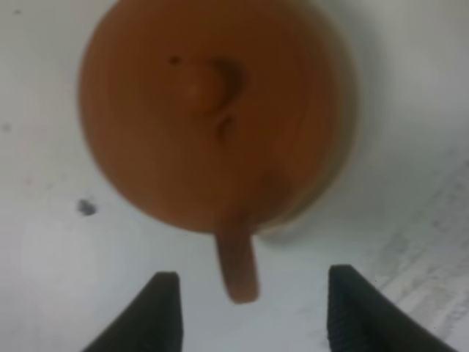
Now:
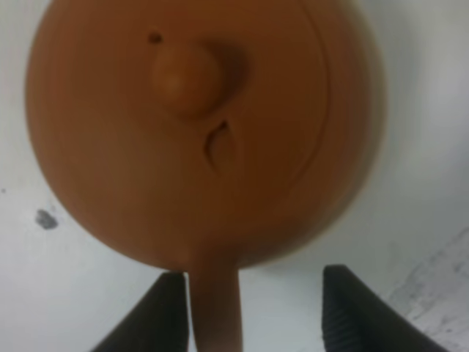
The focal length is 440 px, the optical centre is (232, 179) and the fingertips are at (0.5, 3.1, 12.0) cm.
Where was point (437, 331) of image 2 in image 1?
[424, 278]
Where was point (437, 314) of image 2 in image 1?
[423, 265]
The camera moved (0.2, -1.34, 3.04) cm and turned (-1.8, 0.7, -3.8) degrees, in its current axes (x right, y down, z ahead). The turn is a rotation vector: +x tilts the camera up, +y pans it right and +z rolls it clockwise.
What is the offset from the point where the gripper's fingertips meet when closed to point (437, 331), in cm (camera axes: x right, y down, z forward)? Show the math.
In image 1: (424, 278)
Lens distortion: small
Corrected for the turn = (424, 278) rotated by (1.8, -0.7, 3.8) degrees = (410, 275)
Shift in y = 275 - 331 = -56 px
Pixels from centre = 275 - 179 = 96 px
Depth = (focal length * move down - pixels from centre * move ahead) / shift = (440 * (-1.34) - 96 * 3.04) / (-56) = (-589.6 - 291.84) / (-56) = -881.44 / (-56) = 15.7 cm
Right of the camera: about 7.2 cm
Down from the camera: about 5.4 cm
From the fingertips = (right, down, depth) - fingertips = (7.2, 5.4, 15.7) - (0.5, 3.1, 12.0) = (6.7, 2.3, 3.7) cm
Between the fingers? no
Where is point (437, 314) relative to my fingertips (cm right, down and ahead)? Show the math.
In image 1: (423, 265)
Lens distortion: small
Corrected for the turn = (423, 265) rotated by (1.8, -0.7, 3.8) degrees = (410, 262)
Shift in y = 262 - 314 = -52 px
Pixels from centre = 262 - 179 = 83 px
Depth = (focal length * move down - pixels from centre * move ahead) / shift = (440 * (-1.34) - 83 * 3.04) / (-52) = (-589.6 - 252.32) / (-52) = -841.92 / (-52) = 16.2 cm
Right of the camera: about 7.4 cm
Down from the camera: about 4.9 cm
From the fingertips = (right, down, depth) - fingertips = (7.4, 4.9, 16.2) - (0.5, 3.1, 12.0) = (6.9, 1.8, 4.2) cm
Between the fingers? no
